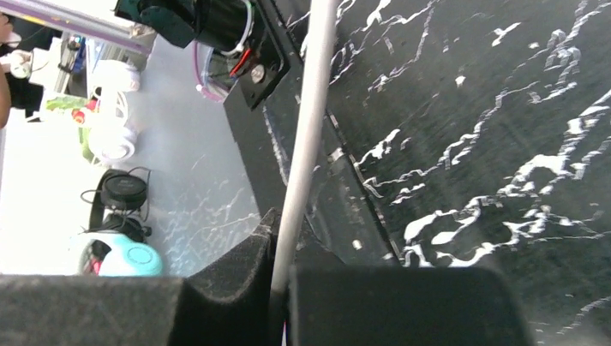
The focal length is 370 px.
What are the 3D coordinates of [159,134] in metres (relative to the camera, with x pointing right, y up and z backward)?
(-0.241, 0.064, -0.612)

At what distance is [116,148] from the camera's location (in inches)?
26.35

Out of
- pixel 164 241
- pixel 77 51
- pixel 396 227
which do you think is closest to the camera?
pixel 396 227

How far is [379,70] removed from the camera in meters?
0.284

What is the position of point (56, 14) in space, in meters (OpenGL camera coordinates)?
(-0.410, 0.262, -0.601)

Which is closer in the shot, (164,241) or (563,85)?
(563,85)

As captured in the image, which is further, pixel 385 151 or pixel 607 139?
pixel 385 151

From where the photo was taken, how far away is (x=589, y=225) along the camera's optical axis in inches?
7.01

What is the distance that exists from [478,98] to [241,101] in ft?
0.898

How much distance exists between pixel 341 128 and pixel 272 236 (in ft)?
0.689

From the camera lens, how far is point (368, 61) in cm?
29.3

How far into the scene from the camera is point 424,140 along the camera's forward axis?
9.80 inches

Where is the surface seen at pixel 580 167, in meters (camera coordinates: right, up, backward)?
(0.136, 0.003, -0.183)

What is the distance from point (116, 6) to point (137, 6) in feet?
0.064

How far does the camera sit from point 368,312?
32mm

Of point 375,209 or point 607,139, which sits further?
point 375,209

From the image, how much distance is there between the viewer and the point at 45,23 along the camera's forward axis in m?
0.607

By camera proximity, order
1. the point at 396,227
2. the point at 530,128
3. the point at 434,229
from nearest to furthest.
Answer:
the point at 530,128
the point at 434,229
the point at 396,227

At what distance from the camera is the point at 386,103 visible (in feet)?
0.904

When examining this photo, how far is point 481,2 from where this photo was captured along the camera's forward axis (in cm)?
23.0

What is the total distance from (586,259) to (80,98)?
3.080 ft

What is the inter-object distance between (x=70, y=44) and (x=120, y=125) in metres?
0.632

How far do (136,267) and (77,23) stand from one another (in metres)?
0.436
